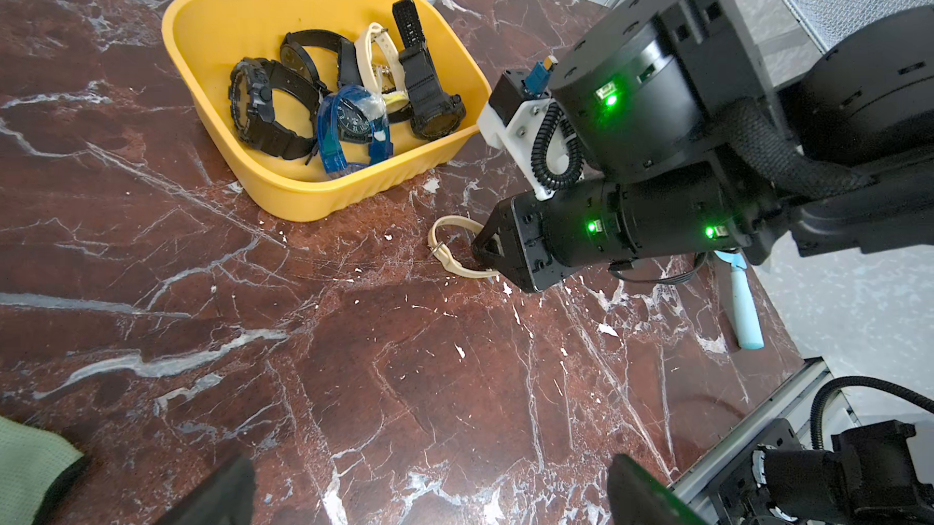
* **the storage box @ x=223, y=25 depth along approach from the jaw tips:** 24.9 cm
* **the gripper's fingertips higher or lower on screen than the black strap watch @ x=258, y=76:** Lower
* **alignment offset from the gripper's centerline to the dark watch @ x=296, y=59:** Left: 11.6 cm / up: 10.8 cm
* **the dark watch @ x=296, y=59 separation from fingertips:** 32.0 cm
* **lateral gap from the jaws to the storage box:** Left: 15.7 cm
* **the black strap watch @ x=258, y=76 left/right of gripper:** Left
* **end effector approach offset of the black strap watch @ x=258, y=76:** 22.0 cm
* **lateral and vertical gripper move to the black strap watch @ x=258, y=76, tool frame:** Left: 12.5 cm / up: 9.5 cm
